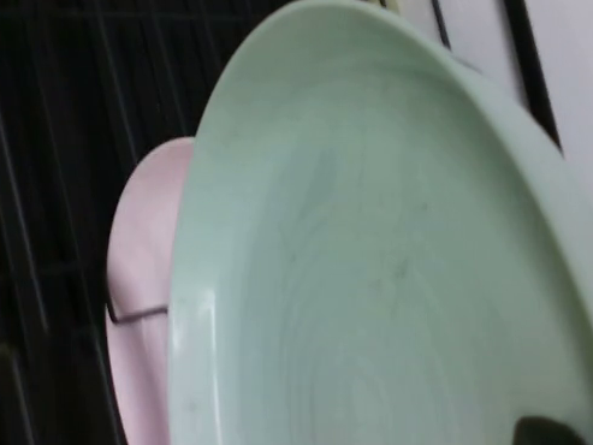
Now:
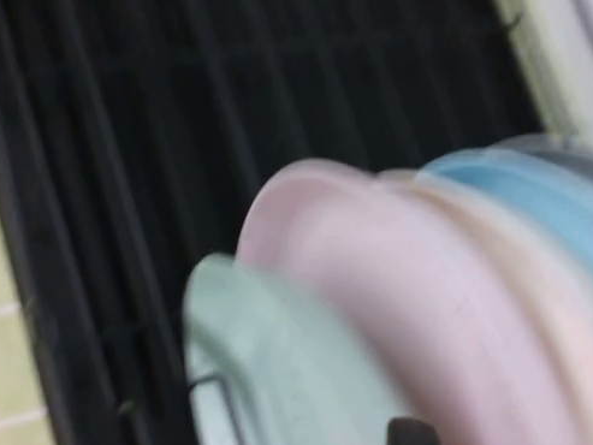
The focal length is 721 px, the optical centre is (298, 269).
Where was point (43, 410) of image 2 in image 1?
out of view
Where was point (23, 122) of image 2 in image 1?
out of view
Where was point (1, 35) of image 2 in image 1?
out of view
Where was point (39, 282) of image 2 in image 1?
out of view
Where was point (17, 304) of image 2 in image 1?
out of view
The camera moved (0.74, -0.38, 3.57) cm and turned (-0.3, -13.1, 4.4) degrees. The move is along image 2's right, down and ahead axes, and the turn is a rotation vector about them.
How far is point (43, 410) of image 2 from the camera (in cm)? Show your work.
In image 1: out of view, so can't triangulate
Depth by eye ~ 32.3 cm
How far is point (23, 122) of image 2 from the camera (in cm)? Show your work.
In image 1: out of view, so can't triangulate
Depth by eye ~ 32.1 cm
